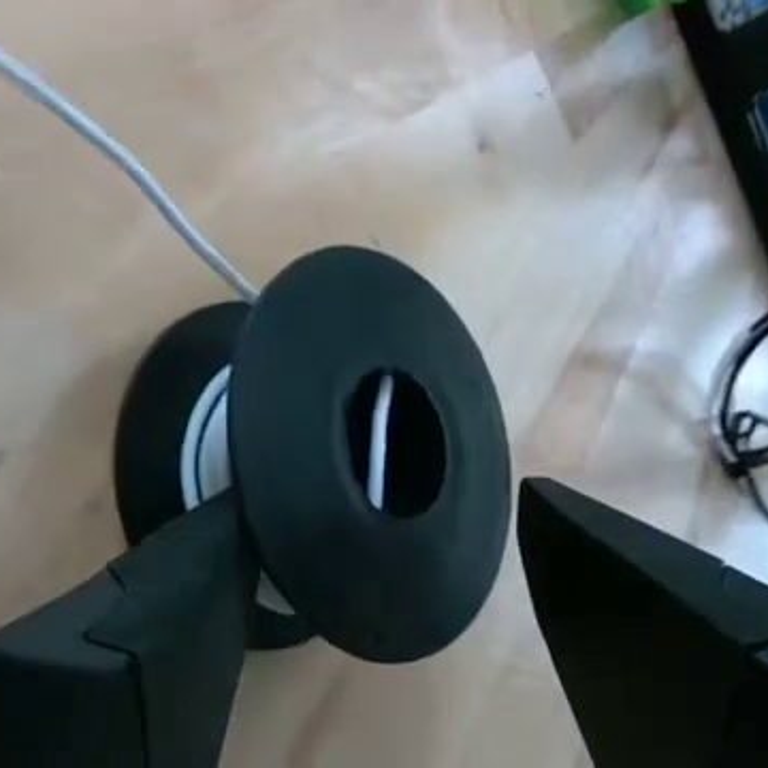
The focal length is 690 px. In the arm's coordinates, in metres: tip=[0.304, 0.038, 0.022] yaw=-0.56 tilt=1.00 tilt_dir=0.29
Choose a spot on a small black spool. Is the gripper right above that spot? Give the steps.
Small black spool: pixel (365, 481)
Spot straight below the gripper: (379, 510)
Offset right in the image ~ -0.006 m
Offset up in the image ~ 0.003 m
Image right, in the arm's axes = (cos(yaw), sin(yaw)) = (cos(-0.56), sin(-0.56)) = (0.847, -0.531)
Image up, in the arm's axes = (-sin(yaw), cos(yaw)) = (0.531, 0.847)
Move = offset right * image right + offset up * image up = -0.006 * (0.847, -0.531) + 0.003 * (0.531, 0.847) = (-0.003, 0.006) m
New position = tip + move = (0.304, 0.038) + (-0.003, 0.006) = (0.301, 0.044) m
Length of the move = sqrt((-0.003)**2 + 0.006**2) = 0.007 m
Lined up (within 0.02 m)? 0.007 < 0.02, so yes
